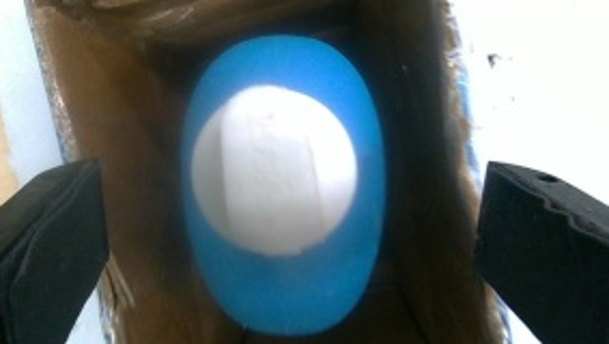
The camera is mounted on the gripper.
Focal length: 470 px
- depth from camera for the surface at <442, 20>
Tell me briefly.
- 11.4 cm or so.
- What's the depth of the blue bottle at <282, 201> in this frame? Tell me briefly.
- I'd estimate 8.8 cm.
- What's the camera's distance to the surface at <285, 327>? Tell me briefly.
- Maybe 12.8 cm.
- The surface at <177, 168> is how far from the camera? Tell me briefly.
- The surface at <177, 168> sits about 19.3 cm away.
- How far off is the surface at <323, 20> from whoever took this picture? Tell me briefly.
- Estimated at 23.1 cm.
- Given the surface at <147, 228> and the surface at <250, 194>, return the one closer to the camera. Tell me briefly.
- Should be the surface at <250, 194>.
